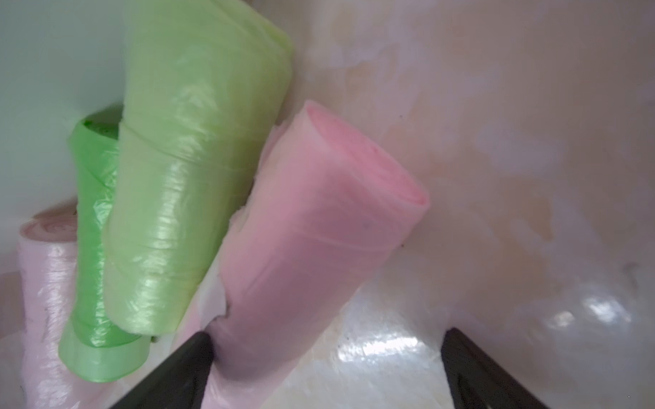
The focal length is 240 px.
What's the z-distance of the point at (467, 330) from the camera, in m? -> Depth: 0.097 metres.
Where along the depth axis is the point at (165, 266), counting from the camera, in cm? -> Roughly 9.6 centimetres.
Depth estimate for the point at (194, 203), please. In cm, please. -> 9.1 centimetres from the camera.
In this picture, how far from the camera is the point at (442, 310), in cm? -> The depth is 10.0 centimetres.
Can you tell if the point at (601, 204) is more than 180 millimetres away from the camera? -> no
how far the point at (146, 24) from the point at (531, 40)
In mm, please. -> ~123 millimetres
